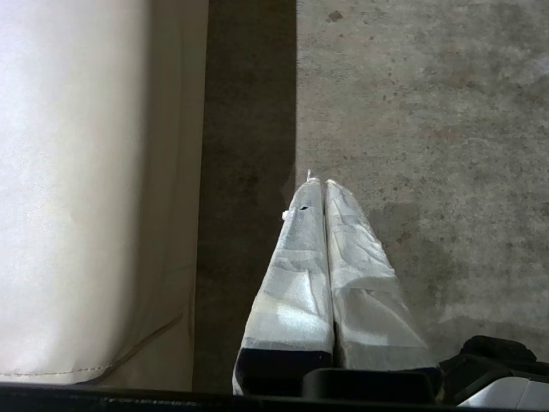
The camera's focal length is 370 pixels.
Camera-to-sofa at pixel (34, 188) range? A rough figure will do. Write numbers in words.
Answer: nineteen centimetres
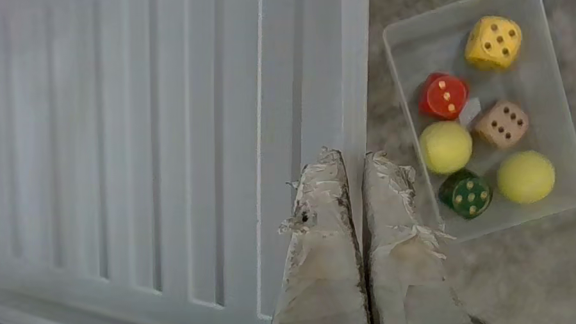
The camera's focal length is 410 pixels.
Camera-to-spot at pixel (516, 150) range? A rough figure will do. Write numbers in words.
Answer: fifty-two centimetres
